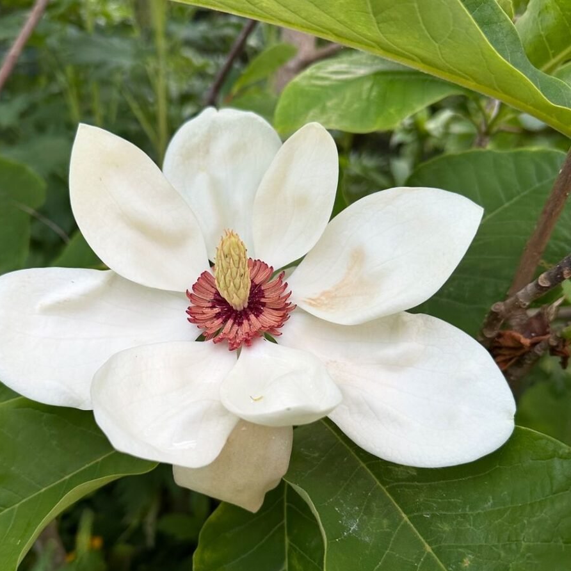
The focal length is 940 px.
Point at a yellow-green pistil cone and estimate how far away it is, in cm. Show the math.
Position in the image: (232, 271)
Edge pixels: (228, 230), (237, 309)
Span in the image = √((237 − 228)² + (309 − 230)²) = 80 px
Real span ≈ 2.6 cm
Depth = focal length × real span ÷ span in the image = 940 × 2.6 ÷ 80 = 30.6 cm
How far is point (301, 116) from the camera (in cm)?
34.1
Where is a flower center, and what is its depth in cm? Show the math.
Position in the image: (239, 297)
Edge pixels: (220, 241), (251, 340)
Span in the image = √((251 − 220)² + (340 − 241)²) = 104 px
Real span ≈ 3.5 cm
Depth = focal length × real span ÷ span in the image = 940 × 3.5 ÷ 104 = 31.6 cm
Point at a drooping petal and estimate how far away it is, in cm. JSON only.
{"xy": [64, 329], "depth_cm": 29.3}
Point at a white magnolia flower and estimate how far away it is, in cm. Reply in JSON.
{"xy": [304, 313], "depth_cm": 31.0}
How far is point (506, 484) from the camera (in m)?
0.273
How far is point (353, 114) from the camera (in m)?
0.340
